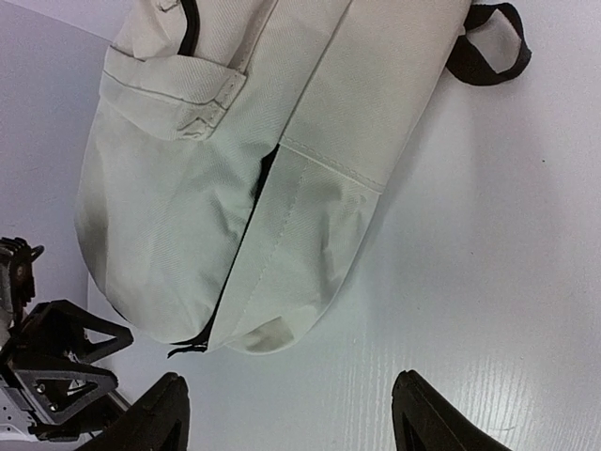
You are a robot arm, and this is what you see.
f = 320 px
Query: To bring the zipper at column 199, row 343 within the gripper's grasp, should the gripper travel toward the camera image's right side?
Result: No
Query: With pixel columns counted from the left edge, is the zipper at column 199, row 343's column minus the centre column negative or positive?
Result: Negative
